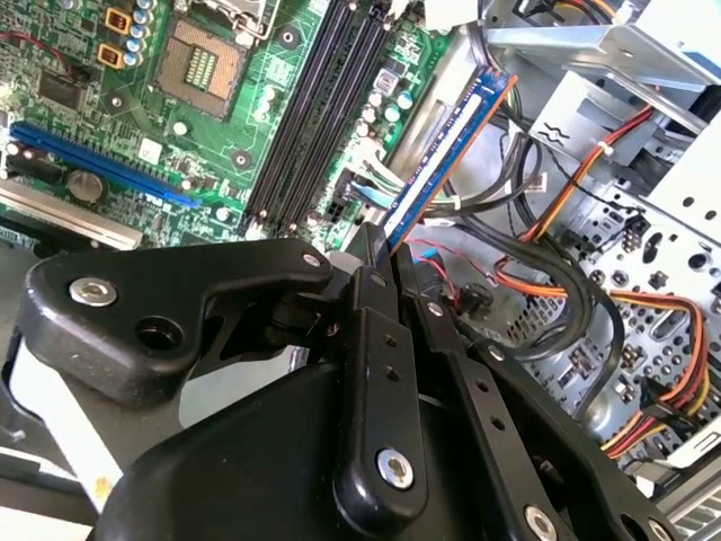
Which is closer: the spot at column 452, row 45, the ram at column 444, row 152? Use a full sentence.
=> Of the ram at column 444, row 152 and the spot at column 452, row 45, the one nearer the lens is the ram at column 444, row 152.
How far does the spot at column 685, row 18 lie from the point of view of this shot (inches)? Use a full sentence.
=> In camera coordinates, the spot at column 685, row 18 has a depth of 4.6 inches.
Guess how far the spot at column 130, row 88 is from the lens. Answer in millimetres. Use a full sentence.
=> The spot at column 130, row 88 lies at roughly 253 millimetres from the camera.
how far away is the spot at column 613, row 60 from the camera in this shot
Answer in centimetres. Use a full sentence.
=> From where the picture was taken, the spot at column 613, row 60 is about 16.1 centimetres away.
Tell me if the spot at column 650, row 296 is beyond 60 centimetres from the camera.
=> No.
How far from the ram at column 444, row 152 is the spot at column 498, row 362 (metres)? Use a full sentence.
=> From the spot at column 498, row 362 to the ram at column 444, row 152 it is 0.069 metres.
